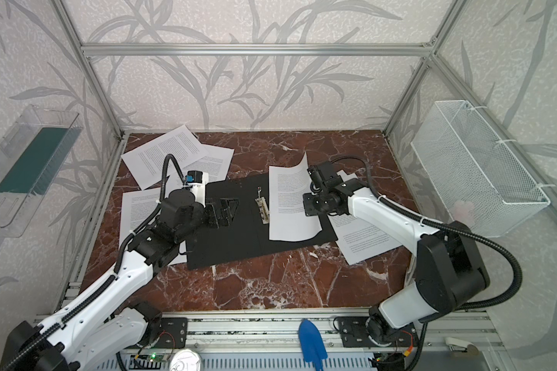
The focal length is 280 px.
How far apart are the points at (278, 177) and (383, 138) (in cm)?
53.0
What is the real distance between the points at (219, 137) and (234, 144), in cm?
7.8
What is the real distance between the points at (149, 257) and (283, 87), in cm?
81.3
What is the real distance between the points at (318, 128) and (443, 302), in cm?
90.7
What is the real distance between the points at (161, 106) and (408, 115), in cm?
101.5
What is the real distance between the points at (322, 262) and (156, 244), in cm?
54.3
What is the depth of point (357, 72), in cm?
106.6
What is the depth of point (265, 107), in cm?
118.8
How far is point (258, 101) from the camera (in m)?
1.17
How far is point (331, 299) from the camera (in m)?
0.81
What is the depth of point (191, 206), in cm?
59.3
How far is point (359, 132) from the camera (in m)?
1.25
